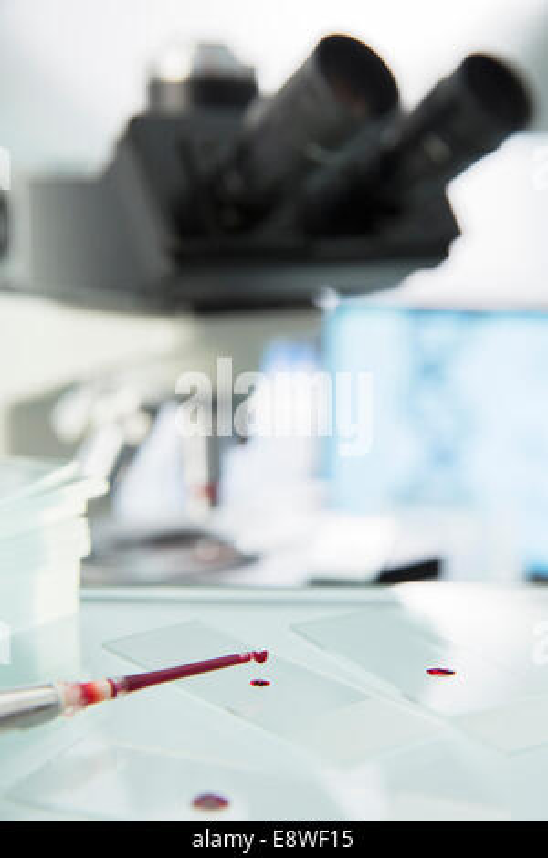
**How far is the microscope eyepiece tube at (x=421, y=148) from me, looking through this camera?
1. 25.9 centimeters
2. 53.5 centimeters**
2. 53.5 centimeters

